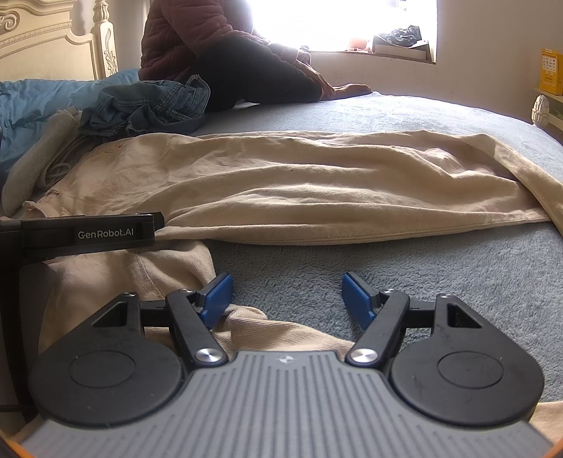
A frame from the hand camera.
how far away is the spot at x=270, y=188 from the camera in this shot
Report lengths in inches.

About 7.2 inches.

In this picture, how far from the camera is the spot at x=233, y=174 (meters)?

About 0.201 meters.

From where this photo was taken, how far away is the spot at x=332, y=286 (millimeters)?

About 160 millimeters.

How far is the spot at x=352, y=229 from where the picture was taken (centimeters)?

About 17.9 centimeters.

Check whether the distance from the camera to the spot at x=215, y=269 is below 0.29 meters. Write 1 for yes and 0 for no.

1

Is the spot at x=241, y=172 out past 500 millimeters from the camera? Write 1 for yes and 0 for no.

0

